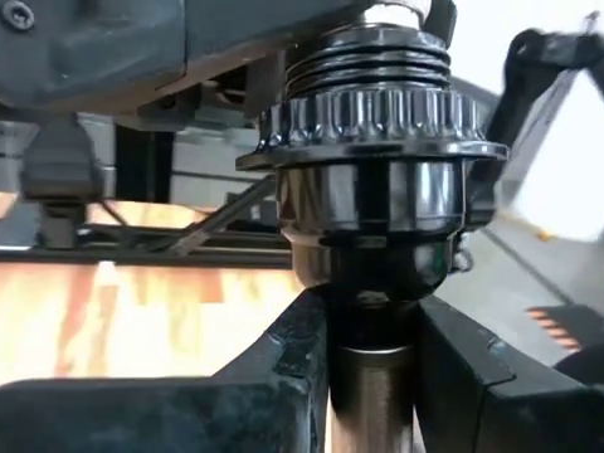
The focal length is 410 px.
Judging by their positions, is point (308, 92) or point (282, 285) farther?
point (282, 285)

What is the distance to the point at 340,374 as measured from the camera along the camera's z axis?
3.29 inches

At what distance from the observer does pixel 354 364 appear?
8.1 cm

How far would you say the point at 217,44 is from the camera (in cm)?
8.6

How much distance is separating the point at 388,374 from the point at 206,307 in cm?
49.3

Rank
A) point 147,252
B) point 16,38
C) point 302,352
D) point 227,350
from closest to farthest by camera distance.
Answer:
1. point 302,352
2. point 16,38
3. point 227,350
4. point 147,252

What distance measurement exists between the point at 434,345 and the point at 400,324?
1.4cm

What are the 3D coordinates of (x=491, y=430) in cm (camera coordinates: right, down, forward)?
(2.4, 2.6, 5.1)

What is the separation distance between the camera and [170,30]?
3.48 inches

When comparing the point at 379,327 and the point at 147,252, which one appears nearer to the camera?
the point at 379,327

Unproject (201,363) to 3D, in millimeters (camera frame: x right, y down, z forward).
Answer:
(-114, 156, 466)

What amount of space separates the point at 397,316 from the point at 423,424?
0.069 ft

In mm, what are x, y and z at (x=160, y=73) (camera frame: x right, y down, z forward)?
(-31, -33, 90)

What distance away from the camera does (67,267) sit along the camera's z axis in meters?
0.559

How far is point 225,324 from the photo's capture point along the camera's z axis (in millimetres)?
526

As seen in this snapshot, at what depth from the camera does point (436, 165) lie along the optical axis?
0.240 feet

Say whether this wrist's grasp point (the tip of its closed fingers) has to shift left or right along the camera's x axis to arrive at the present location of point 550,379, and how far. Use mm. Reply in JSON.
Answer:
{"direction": "right", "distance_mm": 20}

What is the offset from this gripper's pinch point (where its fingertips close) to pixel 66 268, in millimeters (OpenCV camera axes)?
(-331, 37, 447)

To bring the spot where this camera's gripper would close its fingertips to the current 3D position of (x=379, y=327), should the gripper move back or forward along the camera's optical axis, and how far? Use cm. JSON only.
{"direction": "back", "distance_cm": 2.8}

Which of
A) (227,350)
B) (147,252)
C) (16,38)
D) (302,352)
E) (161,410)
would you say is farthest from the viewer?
(147,252)

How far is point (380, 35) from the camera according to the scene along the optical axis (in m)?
0.073

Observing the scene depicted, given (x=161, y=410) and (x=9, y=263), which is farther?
(x=9, y=263)

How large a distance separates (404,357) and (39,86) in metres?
0.101

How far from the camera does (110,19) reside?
9.0cm

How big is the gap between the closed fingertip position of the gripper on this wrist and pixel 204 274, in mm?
524

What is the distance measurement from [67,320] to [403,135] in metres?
0.516

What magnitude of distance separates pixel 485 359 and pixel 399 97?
0.149 ft
